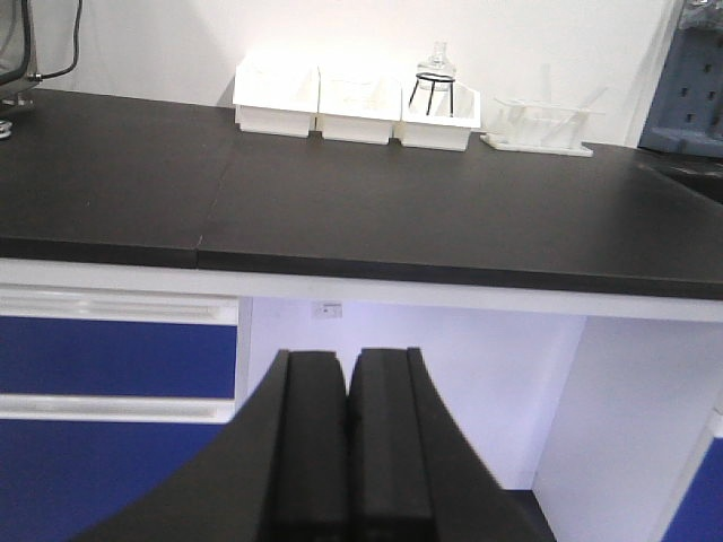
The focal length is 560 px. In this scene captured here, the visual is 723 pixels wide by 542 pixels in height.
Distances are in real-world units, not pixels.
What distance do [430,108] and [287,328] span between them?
0.520 meters

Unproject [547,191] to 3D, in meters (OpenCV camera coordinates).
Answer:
(0.323, -0.089, 0.902)

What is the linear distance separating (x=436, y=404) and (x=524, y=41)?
4.208 ft

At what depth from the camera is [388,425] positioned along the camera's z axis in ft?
0.304

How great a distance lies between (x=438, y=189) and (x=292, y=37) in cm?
54.0

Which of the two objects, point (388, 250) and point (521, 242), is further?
point (521, 242)

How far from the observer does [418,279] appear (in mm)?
608

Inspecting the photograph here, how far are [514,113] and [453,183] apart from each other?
1.215 feet

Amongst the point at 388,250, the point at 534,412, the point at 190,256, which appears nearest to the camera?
the point at 190,256

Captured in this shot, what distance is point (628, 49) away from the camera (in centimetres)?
126.4

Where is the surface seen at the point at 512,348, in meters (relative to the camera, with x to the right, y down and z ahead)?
(0.336, 0.208, 1.136)

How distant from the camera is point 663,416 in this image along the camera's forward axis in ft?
2.878

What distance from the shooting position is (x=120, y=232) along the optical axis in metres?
0.586

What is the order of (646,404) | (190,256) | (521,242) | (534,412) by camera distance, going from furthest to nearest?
(534,412) → (646,404) → (521,242) → (190,256)

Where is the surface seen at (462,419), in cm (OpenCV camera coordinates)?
(24.8, 37.2, 119.8)

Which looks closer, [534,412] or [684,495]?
[684,495]

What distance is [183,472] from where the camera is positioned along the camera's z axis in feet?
0.257

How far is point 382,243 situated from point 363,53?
701mm

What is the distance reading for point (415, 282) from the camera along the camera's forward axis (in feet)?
2.003

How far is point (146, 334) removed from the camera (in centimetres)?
63.0

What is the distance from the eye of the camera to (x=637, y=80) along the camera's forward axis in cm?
129.8

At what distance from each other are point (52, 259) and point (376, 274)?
1.082ft

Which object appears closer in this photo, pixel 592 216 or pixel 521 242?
pixel 521 242
